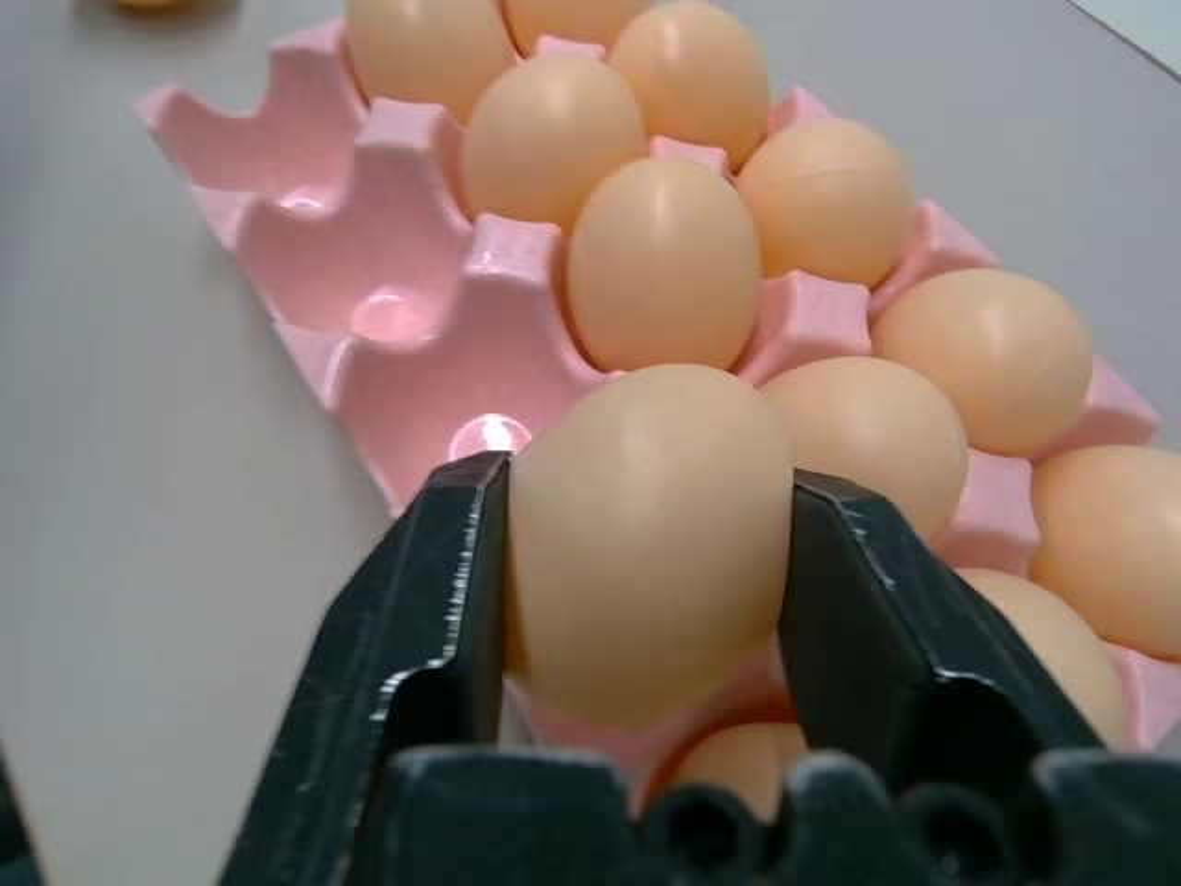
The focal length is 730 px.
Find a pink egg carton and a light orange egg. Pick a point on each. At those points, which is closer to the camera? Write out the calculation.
Pink egg carton: pixel (416, 314), depth: about 16.9 cm
Light orange egg: pixel (661, 290), depth: about 13.3 cm
Comparison: 13.3 < 16.9
Answer: light orange egg
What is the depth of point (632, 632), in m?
0.081
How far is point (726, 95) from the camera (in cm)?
16.5
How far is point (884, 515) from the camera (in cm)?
7.8
